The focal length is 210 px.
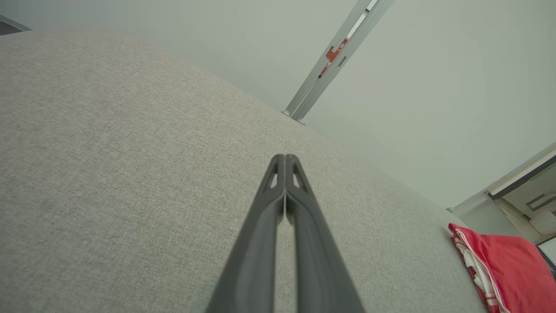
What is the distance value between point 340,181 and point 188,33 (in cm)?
63.1

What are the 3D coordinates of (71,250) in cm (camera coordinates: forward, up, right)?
(13.2, -6.7, -13.6)

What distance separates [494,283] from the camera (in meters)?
0.34

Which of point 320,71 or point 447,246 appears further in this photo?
point 320,71

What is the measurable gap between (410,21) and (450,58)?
192 millimetres

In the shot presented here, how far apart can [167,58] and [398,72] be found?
68.1cm

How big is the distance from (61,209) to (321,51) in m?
0.70

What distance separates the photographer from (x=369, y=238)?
288 millimetres

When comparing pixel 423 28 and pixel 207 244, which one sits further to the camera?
pixel 423 28

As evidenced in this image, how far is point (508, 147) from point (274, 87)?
0.99 meters

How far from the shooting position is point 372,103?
0.76 meters

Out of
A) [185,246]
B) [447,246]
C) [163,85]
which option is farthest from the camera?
[447,246]

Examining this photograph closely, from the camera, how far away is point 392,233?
0.33 meters

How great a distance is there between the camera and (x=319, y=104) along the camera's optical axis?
2.531 ft

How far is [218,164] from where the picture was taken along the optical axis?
9.49 inches

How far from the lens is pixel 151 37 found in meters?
0.65

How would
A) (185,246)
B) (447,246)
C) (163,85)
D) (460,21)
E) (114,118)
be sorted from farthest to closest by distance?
(460,21) → (447,246) → (163,85) → (114,118) → (185,246)

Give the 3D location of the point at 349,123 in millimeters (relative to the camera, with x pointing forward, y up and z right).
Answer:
(808, 101, 274)

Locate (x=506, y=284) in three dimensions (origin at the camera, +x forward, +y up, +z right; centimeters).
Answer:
(34.4, -23.9, 40.3)

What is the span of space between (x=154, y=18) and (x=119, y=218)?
0.69m

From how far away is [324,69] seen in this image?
2.297 feet

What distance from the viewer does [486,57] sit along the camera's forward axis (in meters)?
0.65

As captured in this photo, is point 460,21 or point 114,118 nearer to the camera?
point 114,118
